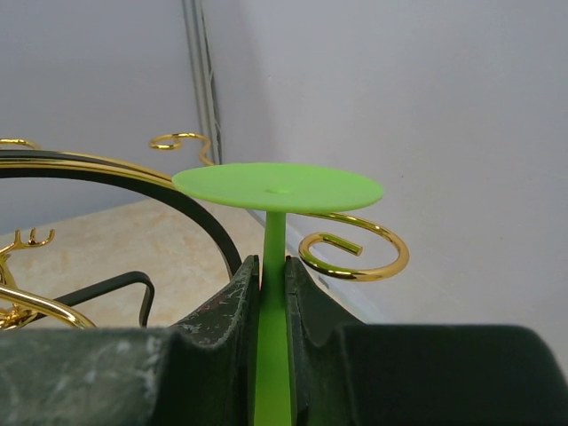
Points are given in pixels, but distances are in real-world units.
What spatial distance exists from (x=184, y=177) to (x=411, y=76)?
0.901ft

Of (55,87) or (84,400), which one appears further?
(55,87)

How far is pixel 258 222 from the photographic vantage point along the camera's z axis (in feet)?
2.151

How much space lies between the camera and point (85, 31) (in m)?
0.634

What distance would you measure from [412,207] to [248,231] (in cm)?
33.5

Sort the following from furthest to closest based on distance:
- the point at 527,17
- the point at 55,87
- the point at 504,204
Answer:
the point at 55,87 → the point at 504,204 → the point at 527,17

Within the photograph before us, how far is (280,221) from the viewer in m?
0.122

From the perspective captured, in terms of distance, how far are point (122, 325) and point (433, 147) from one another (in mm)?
417

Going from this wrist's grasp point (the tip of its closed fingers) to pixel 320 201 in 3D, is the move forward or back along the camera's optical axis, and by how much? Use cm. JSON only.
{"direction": "back", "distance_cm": 3.5}

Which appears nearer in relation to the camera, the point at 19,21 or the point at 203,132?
the point at 19,21

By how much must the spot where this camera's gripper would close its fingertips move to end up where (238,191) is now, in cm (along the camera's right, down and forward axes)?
(-1.2, -2.9, -2.8)

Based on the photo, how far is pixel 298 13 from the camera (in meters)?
0.444

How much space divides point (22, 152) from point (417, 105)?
1.006 feet

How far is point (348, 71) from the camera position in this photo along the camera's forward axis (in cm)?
39.4

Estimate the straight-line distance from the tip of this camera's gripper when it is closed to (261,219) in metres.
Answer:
0.518

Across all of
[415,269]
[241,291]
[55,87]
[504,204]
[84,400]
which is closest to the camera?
[84,400]

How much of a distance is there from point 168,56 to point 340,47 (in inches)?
18.33

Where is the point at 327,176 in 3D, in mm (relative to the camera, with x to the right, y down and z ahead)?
(18, -17, 145)

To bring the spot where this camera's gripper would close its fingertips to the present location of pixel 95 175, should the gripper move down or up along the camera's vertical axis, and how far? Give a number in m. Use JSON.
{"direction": "up", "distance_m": 0.040}

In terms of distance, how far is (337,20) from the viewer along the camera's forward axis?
388 mm

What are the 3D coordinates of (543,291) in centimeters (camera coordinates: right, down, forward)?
(20.2, 5.9, 26.7)

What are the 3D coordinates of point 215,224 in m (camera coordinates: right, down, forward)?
(-0.045, 0.006, 0.226)

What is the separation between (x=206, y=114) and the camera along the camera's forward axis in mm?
789

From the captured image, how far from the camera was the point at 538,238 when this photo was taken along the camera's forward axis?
26.0cm

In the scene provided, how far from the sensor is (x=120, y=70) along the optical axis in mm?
687

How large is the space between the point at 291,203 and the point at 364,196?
28 millimetres

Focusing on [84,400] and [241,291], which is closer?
[84,400]
